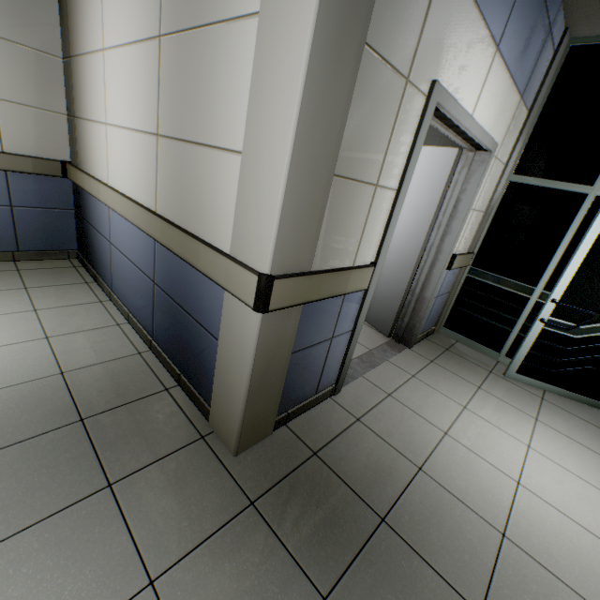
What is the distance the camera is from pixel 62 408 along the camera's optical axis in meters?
1.82

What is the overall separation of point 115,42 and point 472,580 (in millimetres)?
3855

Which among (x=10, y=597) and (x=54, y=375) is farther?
(x=54, y=375)

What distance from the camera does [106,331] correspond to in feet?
8.50

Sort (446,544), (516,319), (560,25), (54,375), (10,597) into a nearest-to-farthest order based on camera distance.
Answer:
1. (10,597)
2. (446,544)
3. (54,375)
4. (560,25)
5. (516,319)

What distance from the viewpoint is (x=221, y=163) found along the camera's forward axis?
1.47 meters

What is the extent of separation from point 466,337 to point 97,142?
15.1ft

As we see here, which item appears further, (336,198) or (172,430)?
(172,430)

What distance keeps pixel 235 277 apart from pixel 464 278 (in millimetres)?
3412

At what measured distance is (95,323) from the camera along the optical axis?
2.65 m

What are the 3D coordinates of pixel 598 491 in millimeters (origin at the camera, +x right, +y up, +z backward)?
(2105, -1352, -2115)

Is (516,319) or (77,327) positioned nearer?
(77,327)

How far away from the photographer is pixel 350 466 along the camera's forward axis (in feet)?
6.15

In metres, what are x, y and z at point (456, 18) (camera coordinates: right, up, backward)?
(0.81, 1.46, -1.56)

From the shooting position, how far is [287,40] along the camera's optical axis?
1060 mm

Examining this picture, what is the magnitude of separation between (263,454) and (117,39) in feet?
9.65

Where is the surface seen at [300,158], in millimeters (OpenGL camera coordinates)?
(2, 555, -1181)

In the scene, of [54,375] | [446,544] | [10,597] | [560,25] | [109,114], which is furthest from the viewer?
[560,25]

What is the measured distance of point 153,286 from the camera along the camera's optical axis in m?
2.29

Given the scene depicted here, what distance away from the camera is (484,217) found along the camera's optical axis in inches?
135

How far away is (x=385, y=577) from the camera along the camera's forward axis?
4.50ft

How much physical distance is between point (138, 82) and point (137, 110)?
16cm

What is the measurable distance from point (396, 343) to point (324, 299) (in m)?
2.14
